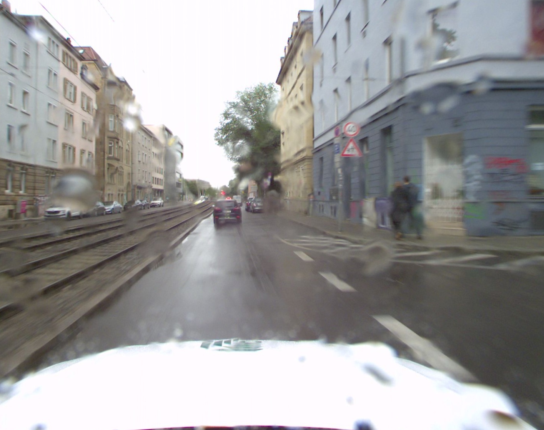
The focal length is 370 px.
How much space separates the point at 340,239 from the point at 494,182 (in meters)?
4.80

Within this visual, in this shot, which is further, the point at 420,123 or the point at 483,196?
the point at 420,123

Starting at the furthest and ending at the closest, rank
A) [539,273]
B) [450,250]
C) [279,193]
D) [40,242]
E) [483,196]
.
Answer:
[279,193] → [40,242] → [483,196] → [450,250] → [539,273]

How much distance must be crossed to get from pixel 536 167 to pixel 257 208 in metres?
25.7

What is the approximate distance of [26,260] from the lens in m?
8.73

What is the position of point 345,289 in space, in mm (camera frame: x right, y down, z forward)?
(1176, 1217, 6501)

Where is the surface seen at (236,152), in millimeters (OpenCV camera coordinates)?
(-5993, -9993, 59201)

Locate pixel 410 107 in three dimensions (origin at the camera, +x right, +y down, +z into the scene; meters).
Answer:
(4.53, -3.57, 13.06)

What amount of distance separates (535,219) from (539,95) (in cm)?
364

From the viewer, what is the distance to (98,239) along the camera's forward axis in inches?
536

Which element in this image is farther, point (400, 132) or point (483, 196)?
point (400, 132)

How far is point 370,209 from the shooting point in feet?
51.8

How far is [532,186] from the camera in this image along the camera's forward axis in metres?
12.7

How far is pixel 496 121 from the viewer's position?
1186 cm

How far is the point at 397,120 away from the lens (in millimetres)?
13882

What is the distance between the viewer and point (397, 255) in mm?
9746

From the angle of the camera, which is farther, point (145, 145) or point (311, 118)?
point (145, 145)

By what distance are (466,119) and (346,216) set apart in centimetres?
885

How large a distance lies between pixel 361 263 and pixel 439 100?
6.80 metres

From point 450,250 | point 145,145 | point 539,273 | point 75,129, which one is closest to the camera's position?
point 539,273

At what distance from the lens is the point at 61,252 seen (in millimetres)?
9064

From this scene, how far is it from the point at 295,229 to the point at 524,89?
944 centimetres

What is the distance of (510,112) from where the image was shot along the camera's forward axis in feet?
39.1
